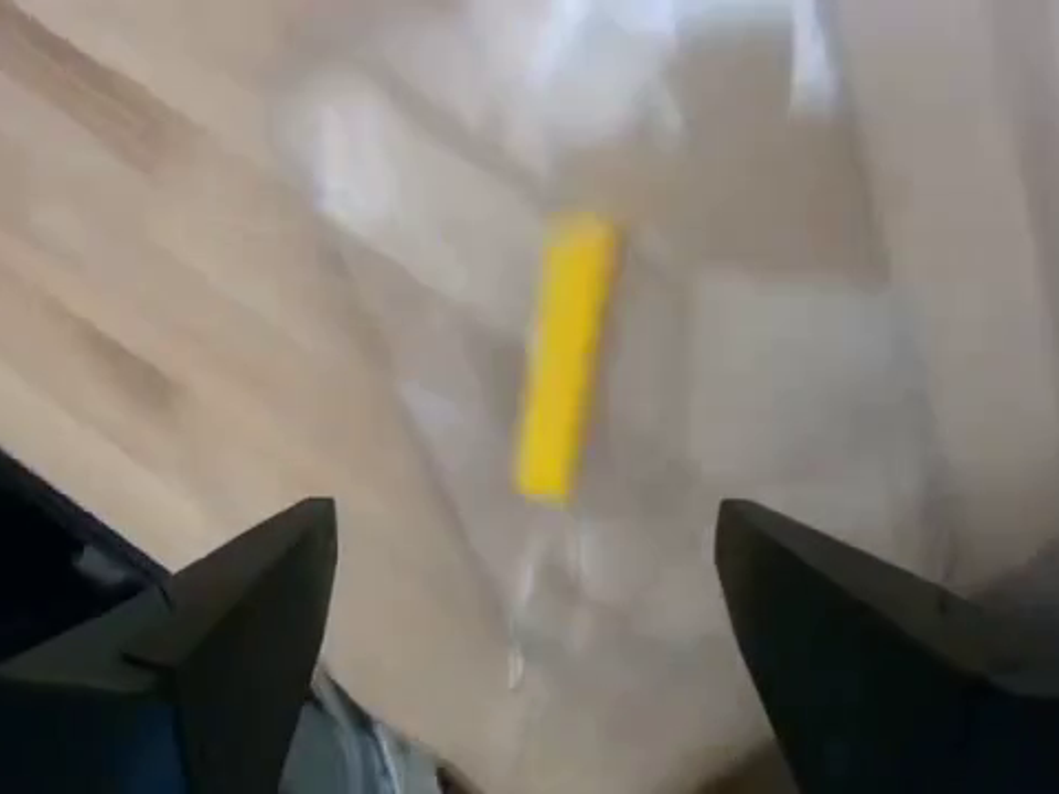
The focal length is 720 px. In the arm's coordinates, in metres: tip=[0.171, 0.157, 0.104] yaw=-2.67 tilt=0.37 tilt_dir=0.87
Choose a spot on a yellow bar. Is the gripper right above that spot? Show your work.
Yellow bar: pixel (565, 351)
Where the gripper would land: (628, 292)
Gap right in the image ≈ -0.015 m
Gap up in the image ≈ -0.018 m
Image right, in the arm's axes = (cos(yaw), sin(yaw)) = (cos(-2.67), sin(-2.67)) = (-0.891, -0.454)
Image up, in the arm's axes = (-sin(yaw), cos(yaw)) = (0.454, -0.891)
Move = gap right * image right + gap up * image up = -0.015 * (-0.891, -0.454) + (-0.018) * (0.454, -0.891) = (0.005, 0.023) m
Target = tip + move = (0.171, 0.157) + (0.005, 0.023) = (0.176, 0.180) m
Length of the move = sqrt(0.005^2 + 0.023^2) = 0.024 m
Lined up (within 0.02 m)? 0.024 >= 0.02, so no
